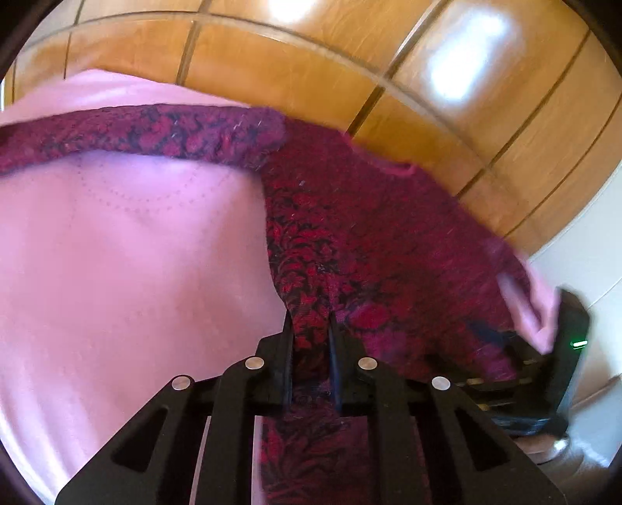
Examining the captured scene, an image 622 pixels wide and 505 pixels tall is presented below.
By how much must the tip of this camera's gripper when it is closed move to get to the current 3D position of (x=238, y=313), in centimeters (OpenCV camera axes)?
(-4.5, 0.2, 1.3)

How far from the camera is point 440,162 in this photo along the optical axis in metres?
0.469

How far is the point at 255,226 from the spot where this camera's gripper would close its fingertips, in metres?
0.092

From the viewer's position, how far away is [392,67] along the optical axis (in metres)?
0.317

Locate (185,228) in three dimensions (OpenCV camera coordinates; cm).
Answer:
(-9.1, -2.0, 15.7)

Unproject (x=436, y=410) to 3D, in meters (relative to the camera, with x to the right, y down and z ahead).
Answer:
(0.036, 0.044, 0.050)

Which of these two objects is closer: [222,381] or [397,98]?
[222,381]

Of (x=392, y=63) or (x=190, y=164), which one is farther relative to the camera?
(x=392, y=63)

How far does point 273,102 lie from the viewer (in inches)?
15.46

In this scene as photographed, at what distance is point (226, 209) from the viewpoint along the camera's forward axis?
0.595ft

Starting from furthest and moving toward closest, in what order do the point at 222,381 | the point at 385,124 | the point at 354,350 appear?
1. the point at 385,124
2. the point at 354,350
3. the point at 222,381

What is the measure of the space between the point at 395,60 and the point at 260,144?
0.341m

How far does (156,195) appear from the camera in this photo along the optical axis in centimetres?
15.7

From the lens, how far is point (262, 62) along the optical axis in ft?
1.069

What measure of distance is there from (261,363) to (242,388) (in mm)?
13

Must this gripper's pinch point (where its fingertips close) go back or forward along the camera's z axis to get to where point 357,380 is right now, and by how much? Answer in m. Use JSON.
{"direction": "back", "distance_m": 0.062}

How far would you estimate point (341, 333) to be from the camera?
94 mm

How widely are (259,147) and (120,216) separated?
0.134 meters

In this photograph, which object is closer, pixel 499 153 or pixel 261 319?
pixel 261 319

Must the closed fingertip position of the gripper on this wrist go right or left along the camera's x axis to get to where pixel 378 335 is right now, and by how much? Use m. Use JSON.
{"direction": "right", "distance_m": 0.047}

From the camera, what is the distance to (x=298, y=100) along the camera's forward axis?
0.387 metres

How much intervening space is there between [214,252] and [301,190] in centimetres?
8.6

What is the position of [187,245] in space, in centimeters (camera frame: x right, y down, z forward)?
(-8.5, -0.7, 15.1)

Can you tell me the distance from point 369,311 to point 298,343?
0.078 metres

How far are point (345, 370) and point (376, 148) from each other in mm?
490

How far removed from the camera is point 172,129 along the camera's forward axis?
0.154 metres

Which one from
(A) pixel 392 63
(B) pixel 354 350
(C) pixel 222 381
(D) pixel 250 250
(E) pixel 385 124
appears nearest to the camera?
(C) pixel 222 381
